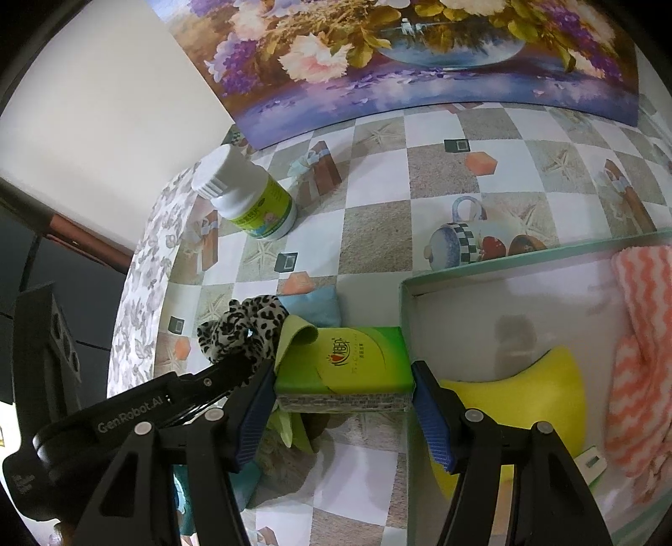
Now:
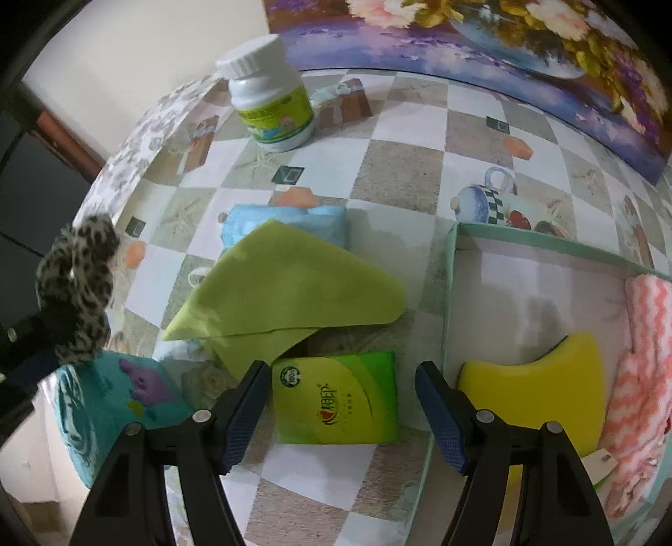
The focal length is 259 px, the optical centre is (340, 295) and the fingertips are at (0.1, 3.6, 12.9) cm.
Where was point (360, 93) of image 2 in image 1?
[328, 158]
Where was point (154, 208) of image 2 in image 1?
[187, 306]
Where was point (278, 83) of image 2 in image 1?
[249, 190]
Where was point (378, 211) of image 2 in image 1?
[363, 280]
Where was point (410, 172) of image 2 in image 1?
[384, 233]
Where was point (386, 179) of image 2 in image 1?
[365, 247]
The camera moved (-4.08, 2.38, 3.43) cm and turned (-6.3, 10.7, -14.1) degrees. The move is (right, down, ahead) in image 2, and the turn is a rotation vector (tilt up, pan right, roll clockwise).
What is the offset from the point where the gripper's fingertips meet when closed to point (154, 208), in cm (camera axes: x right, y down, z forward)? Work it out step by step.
In image 1: (187, 306)
Lens distortion: too large to triangulate
Estimated depth ≈ 21.3 cm
Right of the camera ≈ -19.9 cm
Down from the camera ≈ -9.4 cm
From the fingertips = (right, down, depth) − fingertips = (-19.9, -9.4, 21.3) − (0.1, 3.6, 12.9) = (-20.0, -13.0, 8.4) cm
Between the fingers? no
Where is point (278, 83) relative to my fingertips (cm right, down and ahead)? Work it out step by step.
In image 1: (249, 190)
Lens distortion: too large to triangulate
Estimated depth ≈ 13.7 cm
Right of the camera ≈ -4.5 cm
Down from the camera ≈ -15.5 cm
From the fingertips = (right, down, depth) − fingertips = (-4.5, -15.5, 13.7) − (0.1, 3.6, 12.9) = (-4.6, -19.1, 0.8) cm
Between the fingers? no
